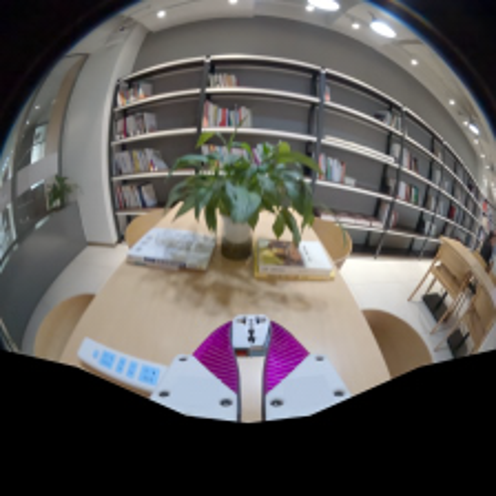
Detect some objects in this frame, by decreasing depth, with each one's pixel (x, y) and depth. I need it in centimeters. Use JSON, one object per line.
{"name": "white book", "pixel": [149, 195], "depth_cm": 194.9}
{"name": "white book", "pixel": [149, 118], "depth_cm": 148.3}
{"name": "white book", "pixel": [131, 129], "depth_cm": 147.4}
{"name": "wooden chair", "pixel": [337, 244], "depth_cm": 86.8}
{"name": "wooden chair", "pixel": [142, 224], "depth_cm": 85.6}
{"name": "white book", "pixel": [169, 249], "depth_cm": 52.9}
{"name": "white book", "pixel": [273, 257], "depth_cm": 51.9}
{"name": "white power strip", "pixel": [127, 370], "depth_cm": 20.9}
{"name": "white power strip", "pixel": [313, 386], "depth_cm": 7.0}

